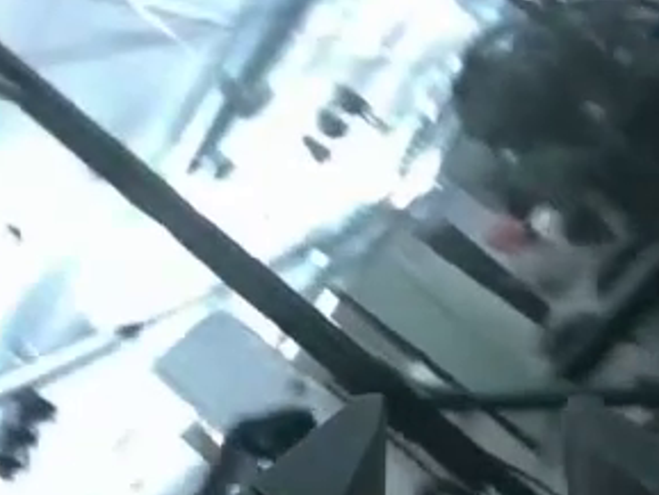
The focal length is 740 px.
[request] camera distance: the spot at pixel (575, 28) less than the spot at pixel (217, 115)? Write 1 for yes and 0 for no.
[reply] 1
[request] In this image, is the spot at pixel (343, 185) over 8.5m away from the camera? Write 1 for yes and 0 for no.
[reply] 0
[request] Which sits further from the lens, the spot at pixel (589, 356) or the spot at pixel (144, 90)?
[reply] the spot at pixel (144, 90)
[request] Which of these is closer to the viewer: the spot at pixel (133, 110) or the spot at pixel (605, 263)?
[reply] the spot at pixel (605, 263)
